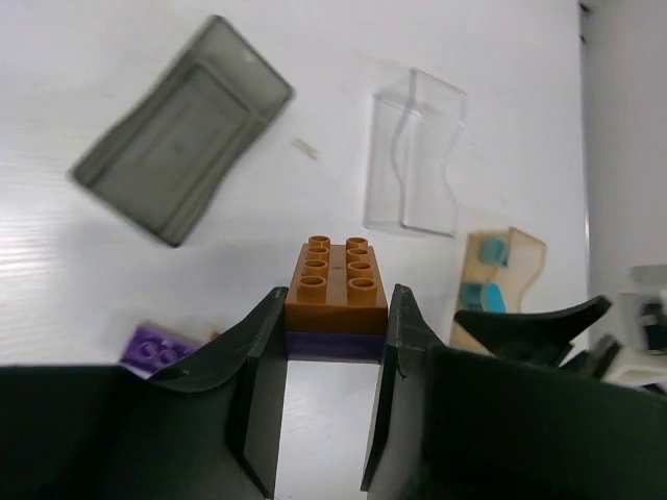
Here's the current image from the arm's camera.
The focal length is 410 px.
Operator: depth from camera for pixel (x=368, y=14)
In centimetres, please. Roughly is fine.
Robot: 45 cm.
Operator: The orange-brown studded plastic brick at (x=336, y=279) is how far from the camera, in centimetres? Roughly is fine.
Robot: 14 cm.
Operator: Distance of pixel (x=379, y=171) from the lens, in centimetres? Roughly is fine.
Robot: 46 cm.
